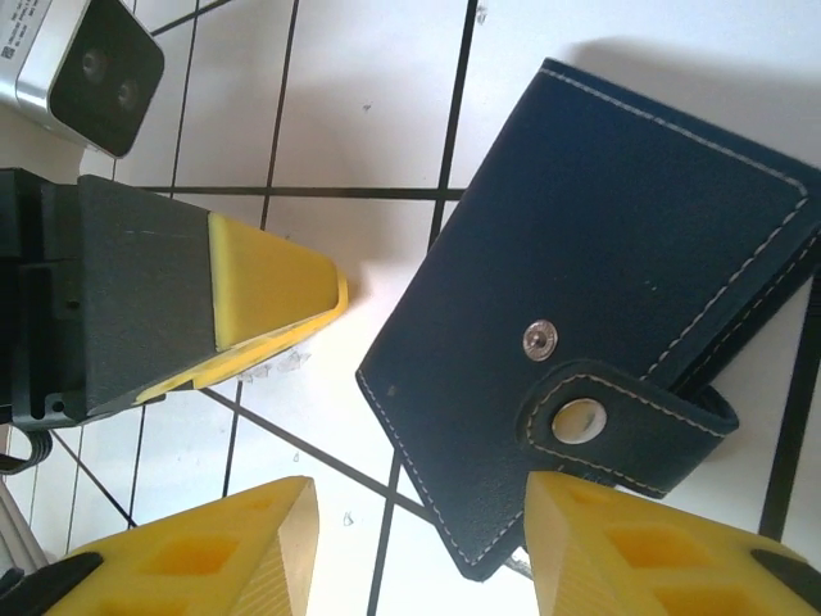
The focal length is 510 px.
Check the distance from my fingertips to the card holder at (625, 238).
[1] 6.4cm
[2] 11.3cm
1

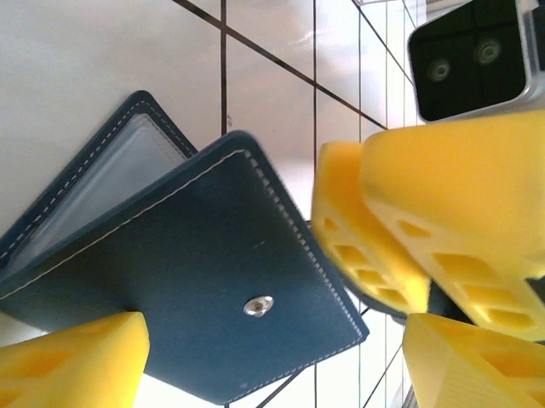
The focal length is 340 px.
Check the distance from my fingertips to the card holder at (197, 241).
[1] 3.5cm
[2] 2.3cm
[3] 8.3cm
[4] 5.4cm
1

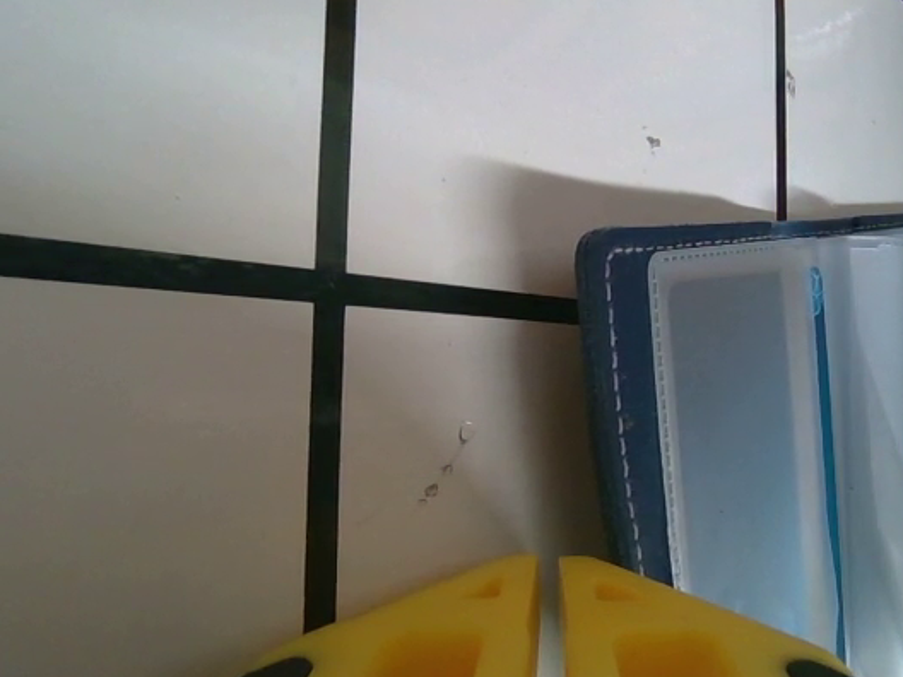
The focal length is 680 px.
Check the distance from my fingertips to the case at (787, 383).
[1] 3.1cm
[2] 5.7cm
2

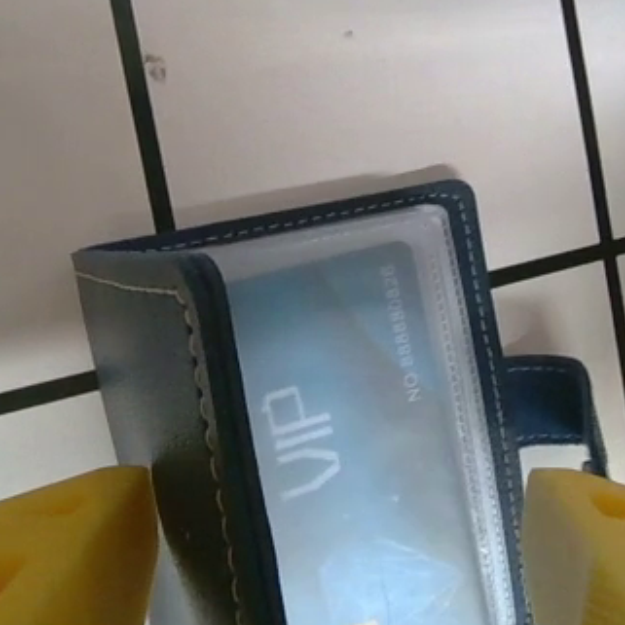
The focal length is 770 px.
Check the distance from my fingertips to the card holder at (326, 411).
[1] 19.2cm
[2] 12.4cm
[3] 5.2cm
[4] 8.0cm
3

